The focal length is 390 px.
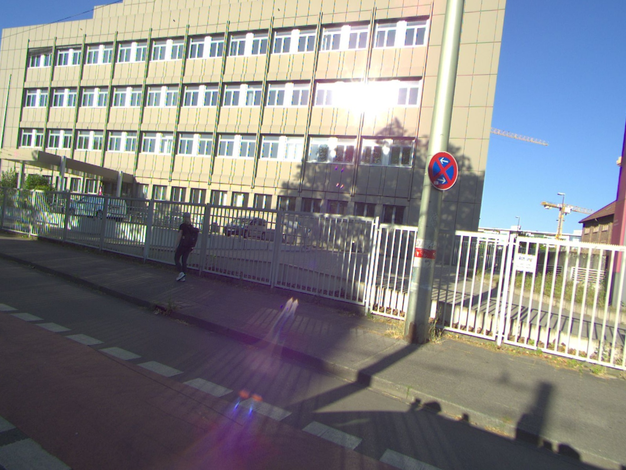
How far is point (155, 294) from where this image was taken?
795 centimetres

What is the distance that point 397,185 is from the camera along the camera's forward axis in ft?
102

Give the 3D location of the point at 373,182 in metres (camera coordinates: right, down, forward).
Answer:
(4.89, -4.08, 31.63)

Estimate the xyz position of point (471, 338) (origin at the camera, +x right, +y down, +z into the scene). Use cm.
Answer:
(284, 180, 690)

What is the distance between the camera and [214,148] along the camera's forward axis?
3680 centimetres

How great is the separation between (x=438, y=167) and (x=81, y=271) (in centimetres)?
893

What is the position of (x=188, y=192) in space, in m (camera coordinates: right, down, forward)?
(-12.16, -4.02, 37.69)

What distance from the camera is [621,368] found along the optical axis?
582 centimetres

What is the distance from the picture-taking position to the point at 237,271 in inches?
416

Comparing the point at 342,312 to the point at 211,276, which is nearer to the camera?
the point at 342,312

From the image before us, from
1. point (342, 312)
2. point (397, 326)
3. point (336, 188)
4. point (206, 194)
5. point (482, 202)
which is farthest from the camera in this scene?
point (206, 194)

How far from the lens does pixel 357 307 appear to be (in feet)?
26.5

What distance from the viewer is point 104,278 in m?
9.15

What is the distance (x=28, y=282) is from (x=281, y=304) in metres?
5.45

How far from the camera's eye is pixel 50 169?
36.3m

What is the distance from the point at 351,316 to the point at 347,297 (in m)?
0.70

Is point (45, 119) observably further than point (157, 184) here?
Yes

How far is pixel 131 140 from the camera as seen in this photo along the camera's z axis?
1606 inches

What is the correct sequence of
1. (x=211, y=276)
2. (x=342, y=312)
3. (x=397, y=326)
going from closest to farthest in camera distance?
1. (x=397, y=326)
2. (x=342, y=312)
3. (x=211, y=276)

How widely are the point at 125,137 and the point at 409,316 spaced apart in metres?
41.5

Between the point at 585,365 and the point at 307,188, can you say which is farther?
the point at 307,188

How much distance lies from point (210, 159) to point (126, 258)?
25856mm

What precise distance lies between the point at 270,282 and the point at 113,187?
133ft
